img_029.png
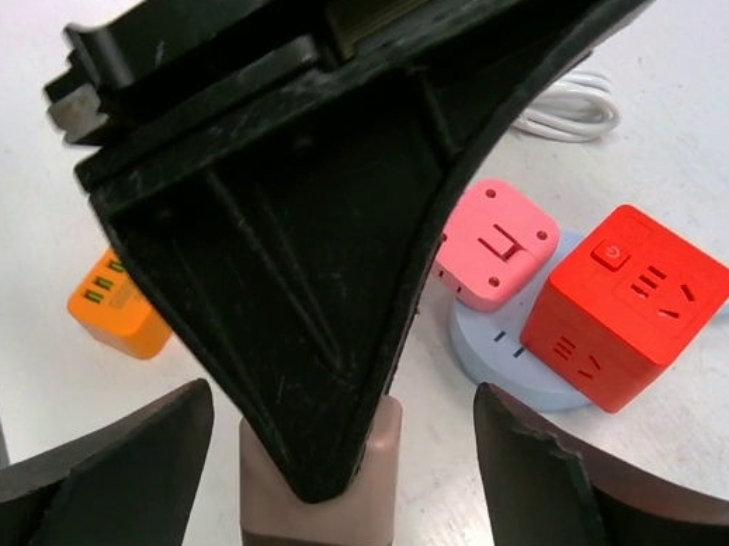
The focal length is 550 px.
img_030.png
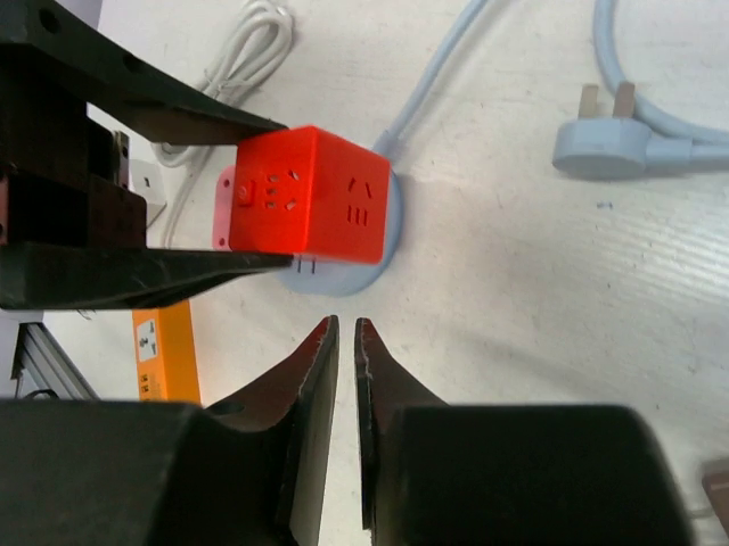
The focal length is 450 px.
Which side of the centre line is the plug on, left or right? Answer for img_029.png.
right
